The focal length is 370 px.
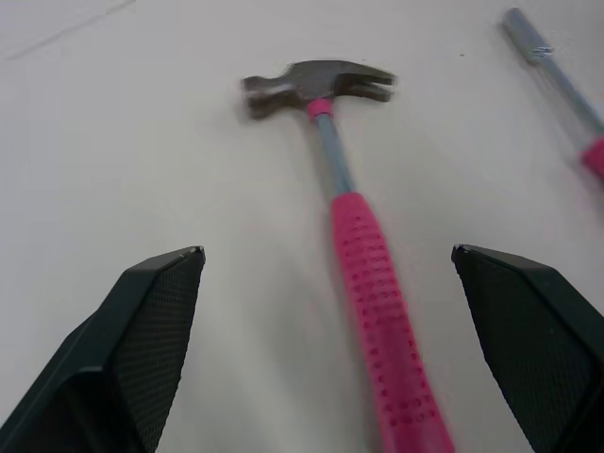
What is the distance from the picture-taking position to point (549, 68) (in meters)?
0.184

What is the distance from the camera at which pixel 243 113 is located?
0.613 feet

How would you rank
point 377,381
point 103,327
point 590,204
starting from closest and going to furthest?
point 103,327, point 377,381, point 590,204

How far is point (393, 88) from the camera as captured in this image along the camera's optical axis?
0.188 meters

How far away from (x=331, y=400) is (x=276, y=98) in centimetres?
13.2

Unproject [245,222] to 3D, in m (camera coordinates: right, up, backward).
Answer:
(-0.023, 0.002, -0.163)

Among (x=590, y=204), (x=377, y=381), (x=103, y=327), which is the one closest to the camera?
(x=103, y=327)

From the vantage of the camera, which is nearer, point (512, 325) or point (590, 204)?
point (512, 325)

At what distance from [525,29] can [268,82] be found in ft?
0.456

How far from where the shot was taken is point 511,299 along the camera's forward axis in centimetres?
7.5

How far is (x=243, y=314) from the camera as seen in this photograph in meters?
0.144

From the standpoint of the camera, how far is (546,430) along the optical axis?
6.6 centimetres

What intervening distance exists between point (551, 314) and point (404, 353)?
0.222 ft

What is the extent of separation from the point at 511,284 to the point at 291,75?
0.455 ft

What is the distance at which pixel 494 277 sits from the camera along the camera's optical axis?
0.268 ft

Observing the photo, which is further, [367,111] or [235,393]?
[367,111]

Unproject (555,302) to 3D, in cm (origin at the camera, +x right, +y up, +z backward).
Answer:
(4.5, -1.3, -6.5)

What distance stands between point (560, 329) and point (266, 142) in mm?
144

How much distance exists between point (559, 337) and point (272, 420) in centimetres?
9.8

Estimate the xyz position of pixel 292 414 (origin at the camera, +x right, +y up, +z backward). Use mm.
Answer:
(-3, -65, -129)

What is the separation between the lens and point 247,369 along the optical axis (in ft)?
0.442

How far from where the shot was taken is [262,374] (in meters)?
0.134

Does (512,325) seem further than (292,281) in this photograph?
No
